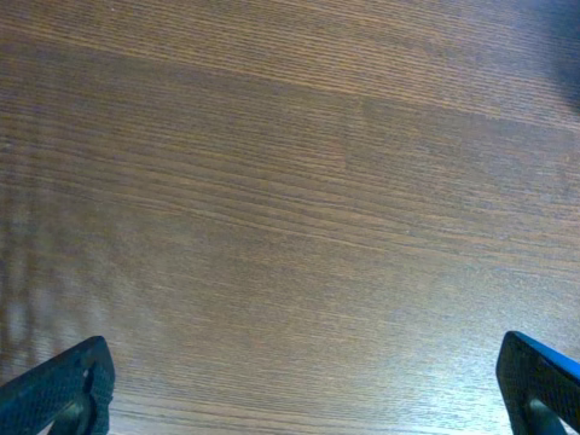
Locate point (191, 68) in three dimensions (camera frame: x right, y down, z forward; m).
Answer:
(-0.069, -0.105, 0.280)

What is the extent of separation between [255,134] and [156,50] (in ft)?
0.299

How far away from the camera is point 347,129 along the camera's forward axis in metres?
0.277

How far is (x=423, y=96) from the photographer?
0.271m

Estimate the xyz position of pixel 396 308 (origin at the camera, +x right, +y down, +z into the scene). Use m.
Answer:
(0.079, 0.067, 0.286)

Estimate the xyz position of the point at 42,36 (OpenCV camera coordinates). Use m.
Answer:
(-0.175, -0.128, 0.284)

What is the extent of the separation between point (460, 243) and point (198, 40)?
23.6 centimetres

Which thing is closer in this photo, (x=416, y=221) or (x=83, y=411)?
(x=83, y=411)

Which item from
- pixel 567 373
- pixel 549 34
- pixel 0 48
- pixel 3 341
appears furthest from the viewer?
pixel 3 341

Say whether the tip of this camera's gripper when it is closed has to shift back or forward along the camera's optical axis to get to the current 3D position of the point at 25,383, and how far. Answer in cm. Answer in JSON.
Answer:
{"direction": "back", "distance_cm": 2.2}

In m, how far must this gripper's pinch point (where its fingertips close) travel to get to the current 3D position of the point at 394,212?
0.202

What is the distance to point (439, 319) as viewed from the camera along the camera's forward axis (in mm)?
285

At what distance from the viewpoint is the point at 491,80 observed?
0.267 metres

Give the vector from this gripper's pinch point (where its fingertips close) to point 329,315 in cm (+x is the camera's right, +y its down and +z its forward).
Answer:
(2.6, 3.9, 19.5)

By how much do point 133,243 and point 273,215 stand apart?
0.346ft

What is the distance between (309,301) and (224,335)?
69 mm

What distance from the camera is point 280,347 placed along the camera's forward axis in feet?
0.966

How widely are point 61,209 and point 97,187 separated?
0.032 metres

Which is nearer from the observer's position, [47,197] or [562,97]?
[562,97]

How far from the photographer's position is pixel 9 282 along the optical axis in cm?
30.2

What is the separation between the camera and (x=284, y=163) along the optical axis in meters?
0.282

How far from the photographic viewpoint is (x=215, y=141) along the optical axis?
0.930ft

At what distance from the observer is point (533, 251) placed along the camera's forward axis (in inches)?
10.89

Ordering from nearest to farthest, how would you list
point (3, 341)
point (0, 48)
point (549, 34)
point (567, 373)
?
point (567, 373)
point (549, 34)
point (0, 48)
point (3, 341)

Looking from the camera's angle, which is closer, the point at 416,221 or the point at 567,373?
the point at 567,373

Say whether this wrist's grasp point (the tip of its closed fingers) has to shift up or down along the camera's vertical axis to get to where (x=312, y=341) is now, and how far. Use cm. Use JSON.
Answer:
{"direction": "down", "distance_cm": 5.9}

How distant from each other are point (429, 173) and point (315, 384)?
178 mm
